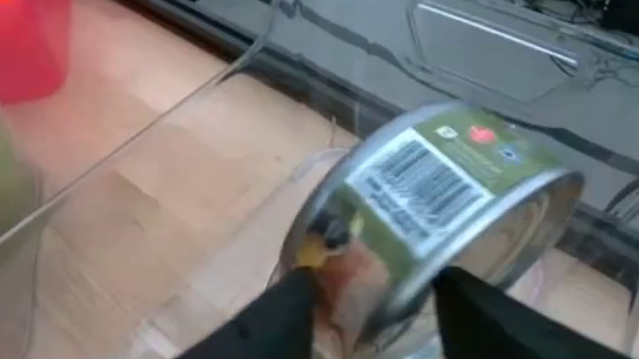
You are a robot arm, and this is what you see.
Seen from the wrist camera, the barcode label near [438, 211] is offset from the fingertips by 0.5 in to the right.
